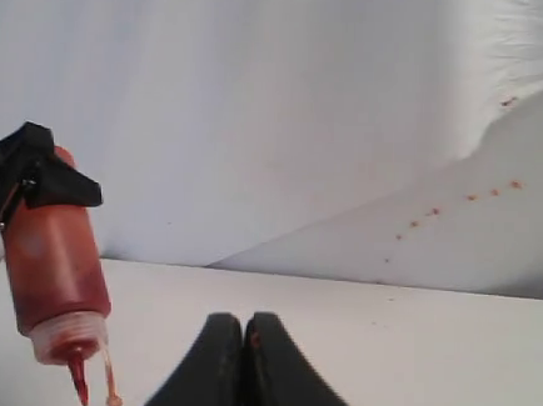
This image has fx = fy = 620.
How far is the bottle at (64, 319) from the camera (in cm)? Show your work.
Real span ~ 15.3 cm
Endpoints: (43, 206), (80, 401)
Span in the image = sqrt((80 - 43)**2 + (401 - 206)**2) = 198 px
Distance = focal length * real span / span in the image = 620 * 15.3 / 198 = 47.9 cm
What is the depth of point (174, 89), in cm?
71.7
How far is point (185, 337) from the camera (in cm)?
67.5
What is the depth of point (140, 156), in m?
0.779
